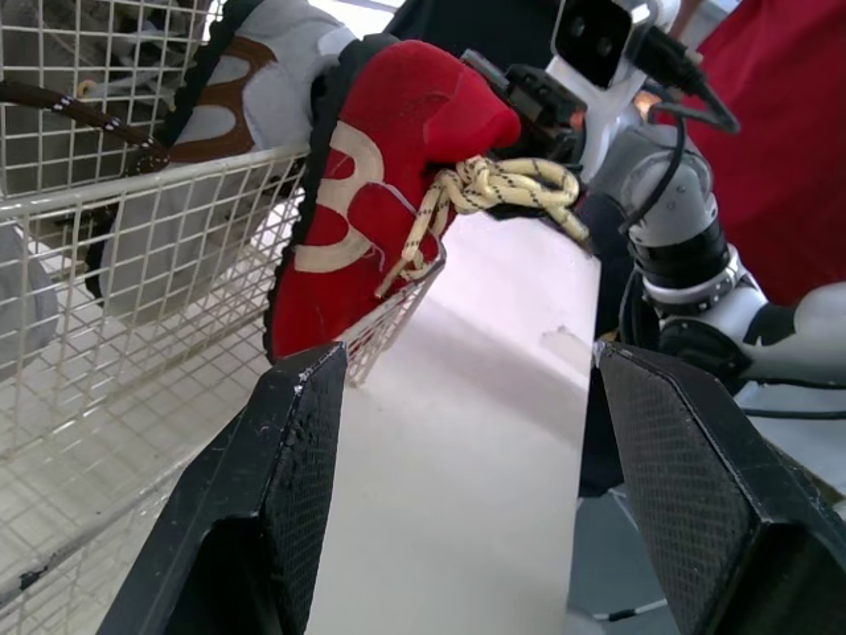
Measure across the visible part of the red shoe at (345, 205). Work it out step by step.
Real span ≈ 12.5 cm
Opposite edges: (269, 307), (457, 59)
Apparent span = √((457 − 269)² + (307 − 59)²) = 311 px
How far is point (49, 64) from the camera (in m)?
0.191
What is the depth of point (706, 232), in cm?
36.3
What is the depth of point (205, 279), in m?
0.233
